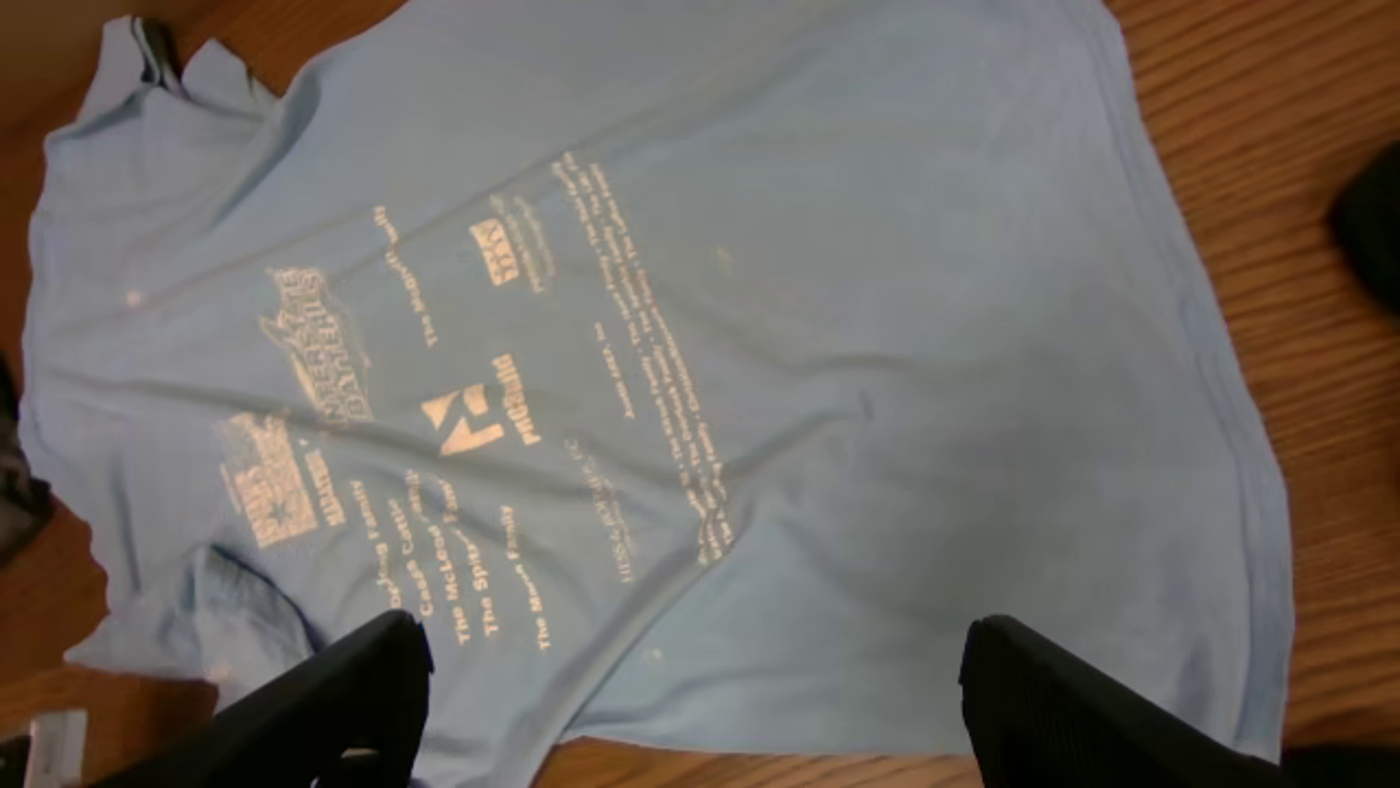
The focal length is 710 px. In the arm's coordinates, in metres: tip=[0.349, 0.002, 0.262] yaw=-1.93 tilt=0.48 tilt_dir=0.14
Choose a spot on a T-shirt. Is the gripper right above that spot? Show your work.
T-shirt: pixel (644, 338)
Where the gripper would land: (825, 457)
Gap right in the image ≈ -0.097 m
Gap up in the image ≈ 0.061 m
Image right, in the arm's axes = (cos(yaw), sin(yaw)) = (cos(-1.93), sin(-1.93)) = (-0.352, -0.936)
Image up, in the arm's axes = (-sin(yaw), cos(yaw)) = (0.936, -0.352)
Move = gap right * image right + gap up * image up = -0.097 * (-0.352, -0.936) + 0.061 * (0.936, -0.352) = (0.091, 0.069) m
New position = tip + move = (0.349, 0.002) + (0.091, 0.069) = (0.440, 0.071) m
Length of the move = sqrt(0.091^2 + 0.069^2) = 0.114 m
Lined up (within 0.02 m)? 0.114 >= 0.02, so no
